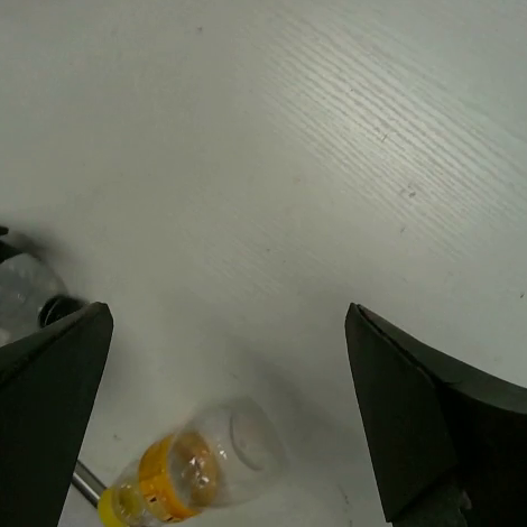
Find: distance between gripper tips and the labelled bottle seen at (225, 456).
Around 17.5 centimetres

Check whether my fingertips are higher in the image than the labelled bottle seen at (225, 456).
Yes

